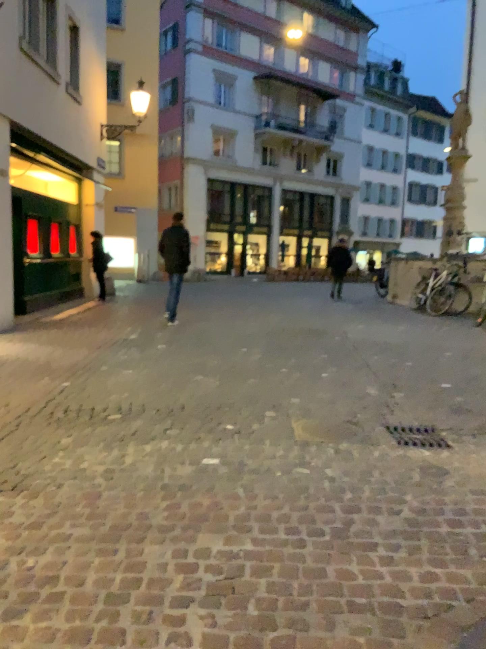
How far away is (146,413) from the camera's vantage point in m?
4.21

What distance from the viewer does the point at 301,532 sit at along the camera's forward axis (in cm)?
244

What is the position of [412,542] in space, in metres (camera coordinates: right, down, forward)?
(0.75, 0.99, 2.37)

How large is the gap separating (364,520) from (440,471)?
822mm

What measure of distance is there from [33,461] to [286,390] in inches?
92.2

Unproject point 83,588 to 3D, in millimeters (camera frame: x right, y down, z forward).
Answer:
(-605, 1032, 2057)

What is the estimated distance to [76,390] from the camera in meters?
4.82

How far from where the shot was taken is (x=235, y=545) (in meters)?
2.34

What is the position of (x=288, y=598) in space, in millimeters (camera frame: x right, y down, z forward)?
(172, 1037, 1993)

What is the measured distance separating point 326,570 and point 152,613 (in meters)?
0.71

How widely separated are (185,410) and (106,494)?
4.94ft

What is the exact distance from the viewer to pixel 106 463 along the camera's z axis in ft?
10.6

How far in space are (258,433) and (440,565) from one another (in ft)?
5.73

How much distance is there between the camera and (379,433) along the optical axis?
3832mm

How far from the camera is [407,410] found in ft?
14.4

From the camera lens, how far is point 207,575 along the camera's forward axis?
6.98 ft

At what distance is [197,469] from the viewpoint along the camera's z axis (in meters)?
3.16
